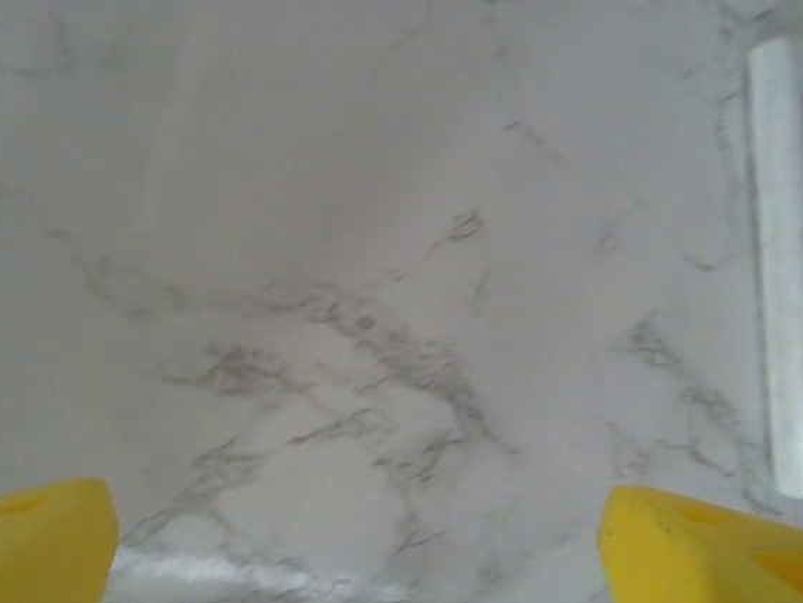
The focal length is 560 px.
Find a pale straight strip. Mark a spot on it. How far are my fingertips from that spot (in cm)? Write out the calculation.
Where the fingertips would meet: pixel (358, 511), depth ≈ 9.5 cm
Pale straight strip: pixel (781, 270), depth ≈ 20.8 cm
Ahead = object depth − fingertip depth = 20.8 − 9.5 = 11.3 cm
Right of the fingertips ≈ 16.1 cm
Down from the fingertips ≈ -5.5 cm
Straight-line distance = √(ahead² + right² + down²) = √(11.3² + 16.1² + (-5.5)²) = 20.4 cm
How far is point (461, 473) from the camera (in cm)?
18.5
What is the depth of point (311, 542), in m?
0.168
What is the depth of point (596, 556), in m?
0.209
